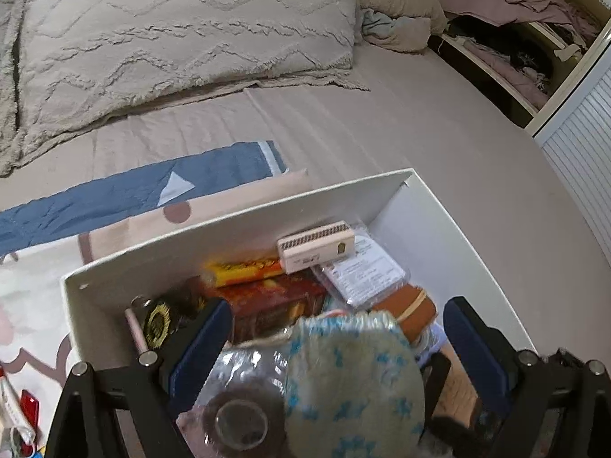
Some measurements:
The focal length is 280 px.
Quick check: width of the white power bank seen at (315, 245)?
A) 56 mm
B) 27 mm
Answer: B
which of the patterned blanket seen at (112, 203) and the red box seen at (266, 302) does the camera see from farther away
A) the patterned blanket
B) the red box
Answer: A
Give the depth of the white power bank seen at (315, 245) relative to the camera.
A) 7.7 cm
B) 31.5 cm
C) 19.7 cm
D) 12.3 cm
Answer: C
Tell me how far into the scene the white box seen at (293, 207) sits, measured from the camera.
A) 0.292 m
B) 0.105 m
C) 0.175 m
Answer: C
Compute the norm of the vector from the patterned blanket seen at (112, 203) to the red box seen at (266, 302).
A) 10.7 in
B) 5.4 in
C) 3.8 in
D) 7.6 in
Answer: D
